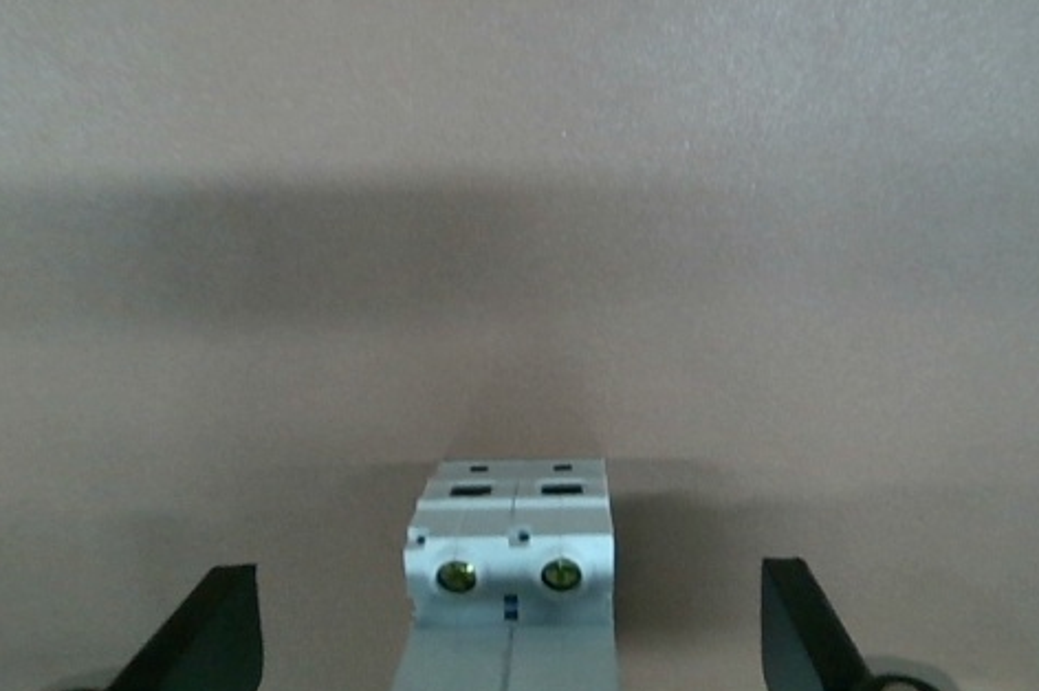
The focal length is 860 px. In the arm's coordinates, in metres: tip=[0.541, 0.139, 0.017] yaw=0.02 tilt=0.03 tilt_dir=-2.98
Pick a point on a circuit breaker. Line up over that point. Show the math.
Circuit breaker: pixel (509, 650)
Where the gripper would land: (510, 577)
Offset right in the image ≈ 0.002 m
Offset up in the image ≈ -0.001 m
Image right, in the arm's axes = (cos(yaw), sin(yaw)) = (cos(0.02), sin(0.02)) = (1.000, 0.020)
Image up, in the arm's axes = (-sin(yaw), cos(yaw)) = (-0.020, 1.000)
Move = offset right · image right + offset up · image up = 0.002 · (1.000, 0.020) + (-0.001) · (-0.020, 1.000) = (0.002, -0.001) m
New position = tip + move = (0.541, 0.139) + (0.002, -0.001) = (0.543, 0.138) m
Distance to move = √(0.002² + (-0.001)²) = 0.002 m
Lined up to begin with (within 0.02 m)? 0.002 < 0.02, so yes
